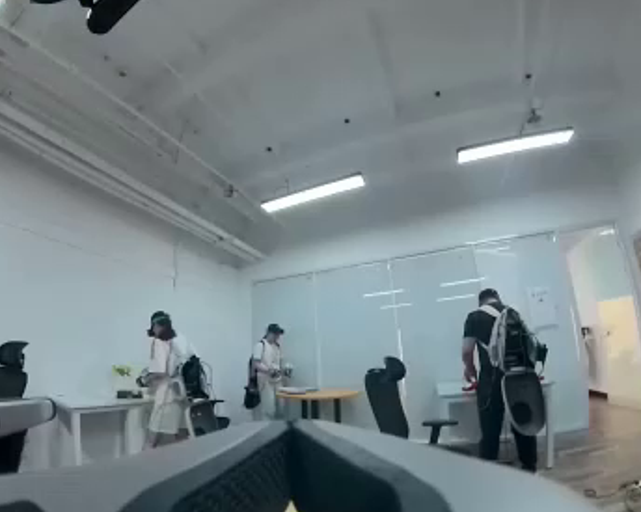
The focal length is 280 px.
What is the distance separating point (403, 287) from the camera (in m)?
3.442

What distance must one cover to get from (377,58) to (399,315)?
278.1 cm

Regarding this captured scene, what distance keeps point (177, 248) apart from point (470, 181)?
3.889 metres

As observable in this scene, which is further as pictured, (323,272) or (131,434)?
(323,272)

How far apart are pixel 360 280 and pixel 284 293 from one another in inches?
44.86

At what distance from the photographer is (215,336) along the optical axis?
11.418ft

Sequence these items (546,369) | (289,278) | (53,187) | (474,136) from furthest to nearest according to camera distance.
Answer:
(289,278) > (474,136) > (546,369) > (53,187)

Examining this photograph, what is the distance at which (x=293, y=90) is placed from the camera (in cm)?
267.9

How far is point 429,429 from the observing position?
2796mm

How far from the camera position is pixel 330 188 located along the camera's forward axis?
9.335 feet

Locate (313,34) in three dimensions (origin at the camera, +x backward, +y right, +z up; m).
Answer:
(-2.151, -0.019, 1.936)

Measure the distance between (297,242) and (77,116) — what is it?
3.249 metres

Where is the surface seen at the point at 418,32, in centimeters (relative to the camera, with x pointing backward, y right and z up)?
(-215.3, 89.9, 199.7)

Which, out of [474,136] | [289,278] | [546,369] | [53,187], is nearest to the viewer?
[53,187]

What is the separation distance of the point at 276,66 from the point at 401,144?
169.1 cm

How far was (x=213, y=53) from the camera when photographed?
2162mm

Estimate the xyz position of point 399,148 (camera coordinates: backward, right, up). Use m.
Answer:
(-3.371, 0.980, 1.333)

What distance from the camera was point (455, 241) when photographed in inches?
132.74

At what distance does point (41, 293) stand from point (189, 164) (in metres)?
2.179

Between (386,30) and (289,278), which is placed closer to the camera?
(386,30)

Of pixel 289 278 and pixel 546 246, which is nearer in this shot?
pixel 546 246

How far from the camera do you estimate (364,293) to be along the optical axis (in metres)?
3.602

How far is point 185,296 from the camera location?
3.230 metres
